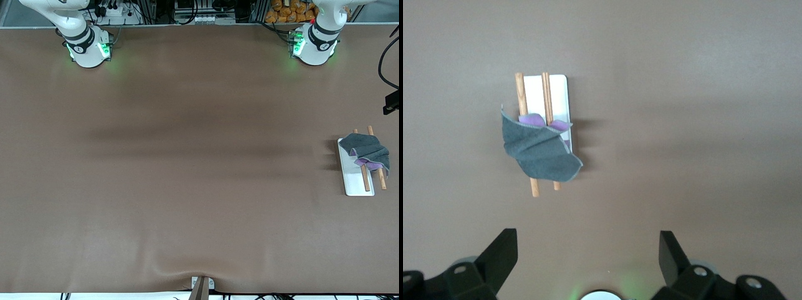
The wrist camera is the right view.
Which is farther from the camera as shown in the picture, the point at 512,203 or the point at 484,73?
the point at 512,203

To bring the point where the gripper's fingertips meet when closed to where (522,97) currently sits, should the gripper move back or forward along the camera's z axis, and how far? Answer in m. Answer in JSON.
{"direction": "forward", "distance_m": 0.279}

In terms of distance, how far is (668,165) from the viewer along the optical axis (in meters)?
0.611

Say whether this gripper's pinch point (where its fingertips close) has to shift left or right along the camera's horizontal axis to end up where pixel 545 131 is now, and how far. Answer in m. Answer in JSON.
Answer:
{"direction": "left", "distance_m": 0.094}

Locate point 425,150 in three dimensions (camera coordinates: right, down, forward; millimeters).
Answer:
(-445, -6, 594)

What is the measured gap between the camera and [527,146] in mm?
433

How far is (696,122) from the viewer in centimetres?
58.3

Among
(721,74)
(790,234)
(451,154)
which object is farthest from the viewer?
(790,234)

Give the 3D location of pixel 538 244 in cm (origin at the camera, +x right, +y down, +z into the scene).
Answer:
(-18.2, 25.3, 66.4)

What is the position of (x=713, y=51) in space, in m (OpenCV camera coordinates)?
(0.247, -0.227, 0.544)

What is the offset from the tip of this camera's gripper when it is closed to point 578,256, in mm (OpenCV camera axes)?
(-62, 230, 510)

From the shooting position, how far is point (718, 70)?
1.818ft

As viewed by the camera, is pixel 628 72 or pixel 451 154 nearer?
pixel 628 72

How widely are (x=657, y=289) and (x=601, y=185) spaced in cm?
36.6

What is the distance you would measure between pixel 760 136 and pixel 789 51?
19.6 centimetres

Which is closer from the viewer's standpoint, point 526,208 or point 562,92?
point 562,92

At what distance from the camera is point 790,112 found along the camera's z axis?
0.580 meters

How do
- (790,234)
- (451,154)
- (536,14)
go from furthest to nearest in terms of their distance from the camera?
(790,234) > (451,154) > (536,14)

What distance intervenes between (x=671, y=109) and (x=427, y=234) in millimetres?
724

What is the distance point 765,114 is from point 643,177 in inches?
13.11

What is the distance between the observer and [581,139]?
0.592 meters

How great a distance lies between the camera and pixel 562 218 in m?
0.644

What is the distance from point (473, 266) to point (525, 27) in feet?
1.776

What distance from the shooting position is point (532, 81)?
1.811ft

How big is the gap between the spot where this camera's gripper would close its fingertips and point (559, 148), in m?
0.319

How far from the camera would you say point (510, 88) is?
0.560 meters

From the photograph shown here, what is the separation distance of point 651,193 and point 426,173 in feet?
1.895
